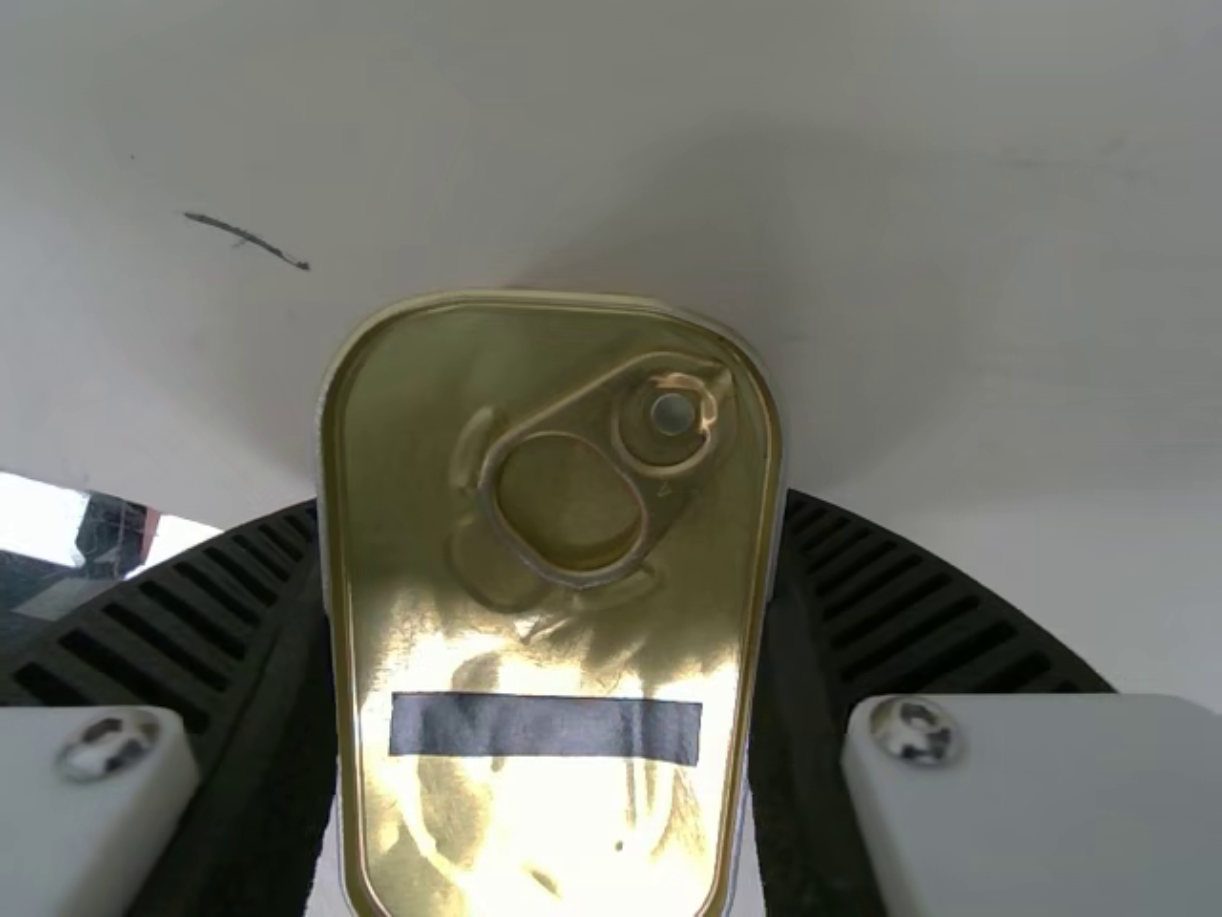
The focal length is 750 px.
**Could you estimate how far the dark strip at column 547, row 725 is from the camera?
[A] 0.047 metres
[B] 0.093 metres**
B

